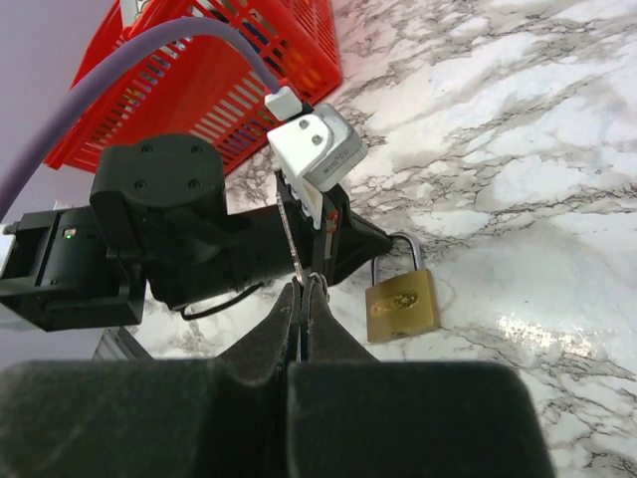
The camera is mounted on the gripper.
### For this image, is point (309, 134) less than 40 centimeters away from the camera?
yes

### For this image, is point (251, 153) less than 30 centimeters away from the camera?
no

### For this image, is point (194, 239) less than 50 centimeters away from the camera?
yes

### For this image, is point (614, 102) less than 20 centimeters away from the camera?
no

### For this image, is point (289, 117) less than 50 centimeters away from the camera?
yes

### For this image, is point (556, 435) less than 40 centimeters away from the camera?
yes

